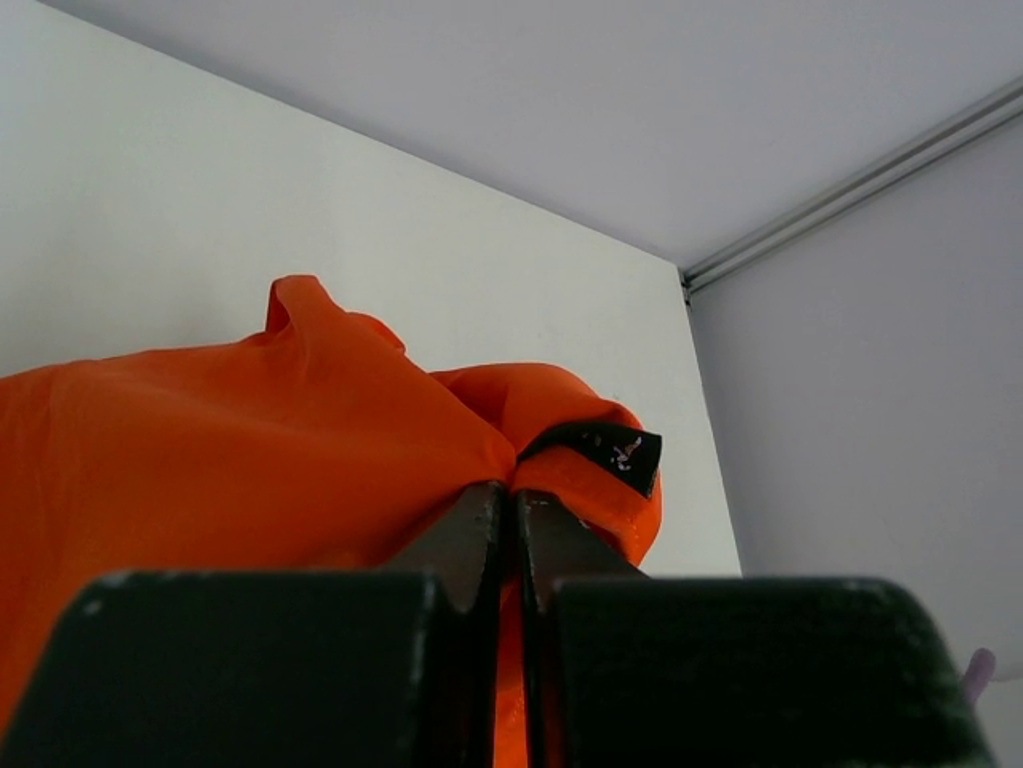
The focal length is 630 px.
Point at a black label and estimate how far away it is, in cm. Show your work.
Location: (608, 448)
Endpoints: (542, 434), (657, 467)
Span in pixels = √((657 - 542)² + (467 - 434)²) = 120 px
Real span ≈ 2.4 cm
Distance from the camera = focal length · real span / span in pixels = 630 · 2.4 / 120 = 12.6 cm
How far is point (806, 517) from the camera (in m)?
0.754
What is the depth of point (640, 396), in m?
0.728
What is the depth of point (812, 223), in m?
0.795
